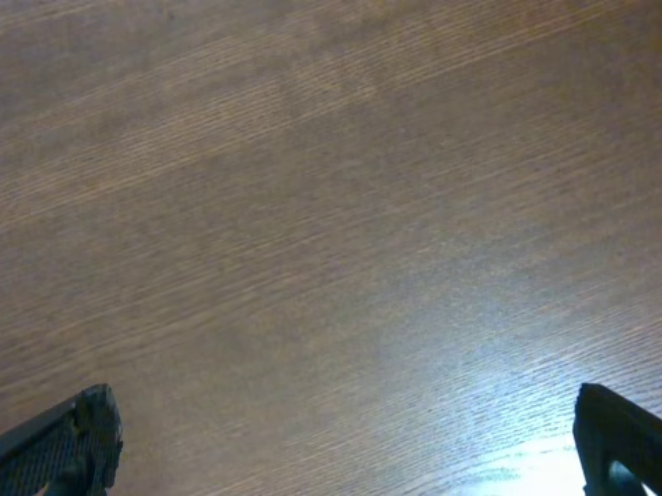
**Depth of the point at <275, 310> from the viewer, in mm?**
288

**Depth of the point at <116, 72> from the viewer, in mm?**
282

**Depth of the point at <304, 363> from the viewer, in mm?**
289

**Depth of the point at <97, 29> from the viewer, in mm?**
281

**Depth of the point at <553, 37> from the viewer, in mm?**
300

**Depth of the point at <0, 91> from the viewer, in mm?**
277

